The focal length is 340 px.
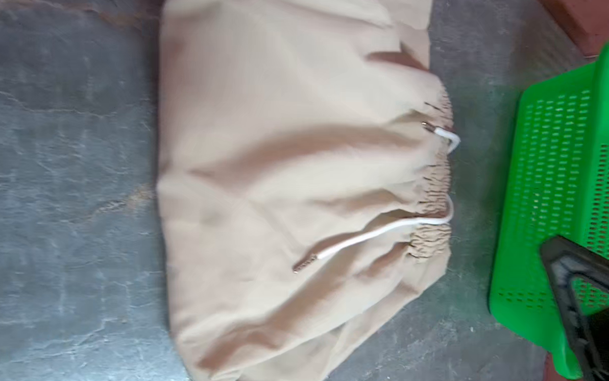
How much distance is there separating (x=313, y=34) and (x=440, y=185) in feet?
0.595

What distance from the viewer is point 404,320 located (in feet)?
1.247

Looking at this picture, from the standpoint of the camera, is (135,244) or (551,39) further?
(551,39)

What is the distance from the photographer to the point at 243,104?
0.205 metres

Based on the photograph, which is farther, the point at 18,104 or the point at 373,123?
the point at 373,123

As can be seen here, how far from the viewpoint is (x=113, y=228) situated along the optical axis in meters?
0.201

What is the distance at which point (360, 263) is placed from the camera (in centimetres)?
27.1

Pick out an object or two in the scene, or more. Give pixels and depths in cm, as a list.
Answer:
- green basket (575, 202): 40.8 cm

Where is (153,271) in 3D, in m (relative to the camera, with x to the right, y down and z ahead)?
(-0.100, 0.050, 0.217)

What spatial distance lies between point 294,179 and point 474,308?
37.2cm

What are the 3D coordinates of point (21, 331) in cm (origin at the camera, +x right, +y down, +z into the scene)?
(-15.6, 7.2, 17.3)

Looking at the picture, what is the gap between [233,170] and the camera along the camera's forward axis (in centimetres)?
20.2

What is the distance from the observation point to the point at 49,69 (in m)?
0.179

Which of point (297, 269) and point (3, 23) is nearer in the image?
point (3, 23)

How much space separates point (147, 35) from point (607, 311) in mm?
333

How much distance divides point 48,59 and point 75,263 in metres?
0.106

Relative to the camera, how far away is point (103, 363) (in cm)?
19.9

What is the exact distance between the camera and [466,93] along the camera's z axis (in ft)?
1.408
